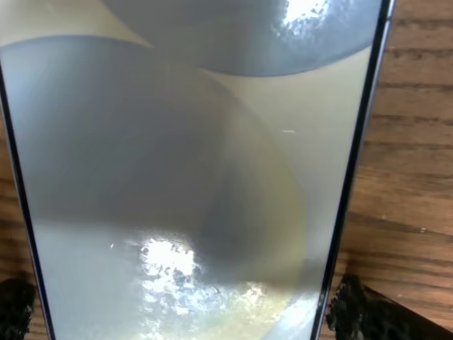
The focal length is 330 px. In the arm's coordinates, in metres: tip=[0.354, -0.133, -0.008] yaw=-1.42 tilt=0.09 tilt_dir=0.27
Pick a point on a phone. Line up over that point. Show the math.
Phone: pixel (185, 104)
Going straight down, the gripper lands at: (184, 298)
Offset right in the picture ≈ 0.000 m
Offset up in the picture ≈ 0.056 m
Picture right, in the arm's axes = (cos(yaw), sin(yaw)) = (cos(-1.42), sin(-1.42)) = (0.150, -0.989)
Picture up, in the arm's axes = (-sin(yaw), cos(yaw)) = (0.989, 0.150)
Move = offset right × picture right + offset up × picture up = 0.000 × (0.150, -0.989) + 0.056 × (0.989, 0.150) = (0.055, 0.008) m
New position = tip + move = (0.354, -0.133) + (0.055, 0.008) = (0.409, -0.125) m
Length of the move = √(0.055² + 0.008²) = 0.056 m
Already lined up (within 0.02 m)? 0.056 ≥ 0.02, so no
